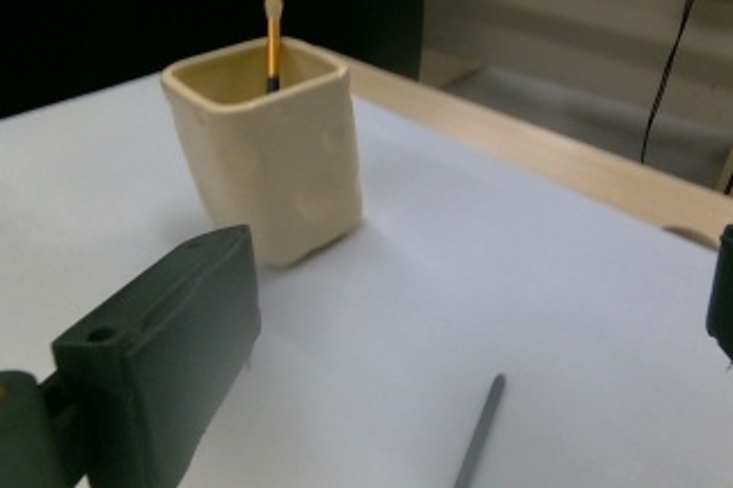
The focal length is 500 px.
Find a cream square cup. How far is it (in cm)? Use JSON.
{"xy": [266, 140], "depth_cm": 25.1}
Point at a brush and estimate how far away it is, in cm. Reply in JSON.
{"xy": [273, 1], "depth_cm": 30.1}
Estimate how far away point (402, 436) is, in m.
0.221
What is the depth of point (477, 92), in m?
1.764
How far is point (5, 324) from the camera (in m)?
0.273
